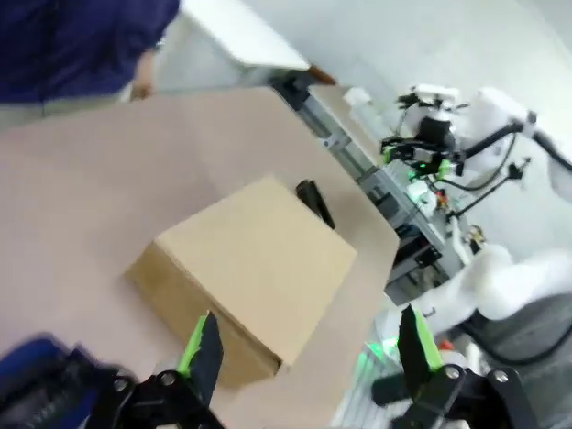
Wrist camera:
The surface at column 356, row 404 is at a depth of 65 centimeters.
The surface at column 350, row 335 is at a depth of 55 centimeters.
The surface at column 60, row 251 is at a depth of 31 centimeters.
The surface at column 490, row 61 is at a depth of 241 centimeters.
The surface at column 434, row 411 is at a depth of 8 centimeters.
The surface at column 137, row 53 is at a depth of 47 centimeters.
